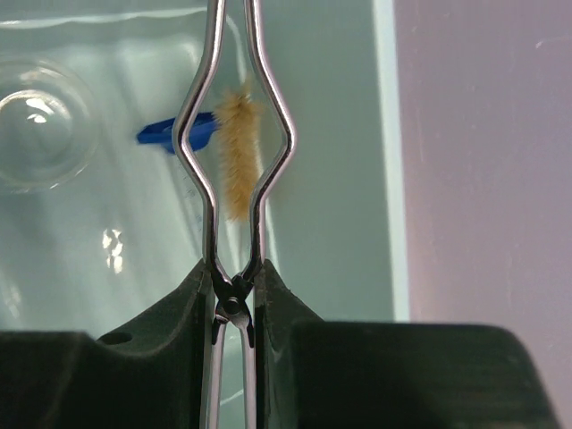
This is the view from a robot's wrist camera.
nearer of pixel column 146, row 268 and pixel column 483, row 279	Pixel column 146, row 268.
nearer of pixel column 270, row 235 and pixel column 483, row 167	Pixel column 270, row 235.
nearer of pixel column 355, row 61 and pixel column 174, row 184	Pixel column 355, row 61.
